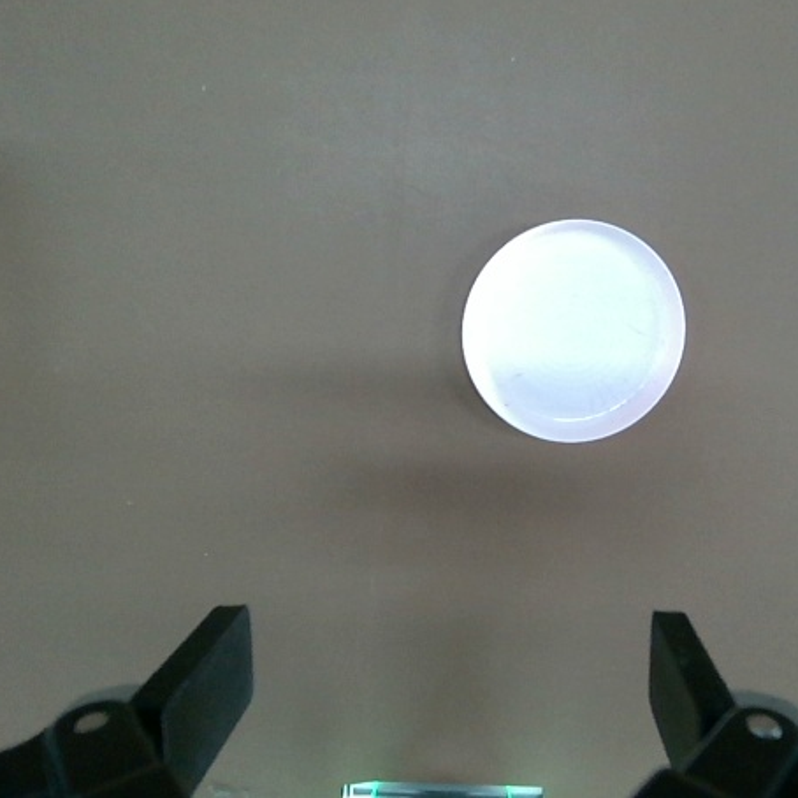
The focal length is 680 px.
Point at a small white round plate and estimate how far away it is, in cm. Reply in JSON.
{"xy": [573, 319], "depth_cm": 57.4}
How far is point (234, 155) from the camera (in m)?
0.53
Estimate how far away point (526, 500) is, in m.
0.61
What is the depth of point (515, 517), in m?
0.61
